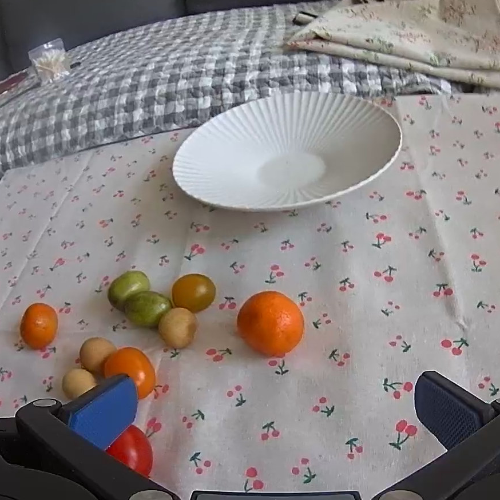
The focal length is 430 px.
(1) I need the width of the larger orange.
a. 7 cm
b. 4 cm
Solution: b
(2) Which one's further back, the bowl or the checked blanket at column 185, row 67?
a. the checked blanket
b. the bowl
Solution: a
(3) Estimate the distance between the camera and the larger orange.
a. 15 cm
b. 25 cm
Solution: b
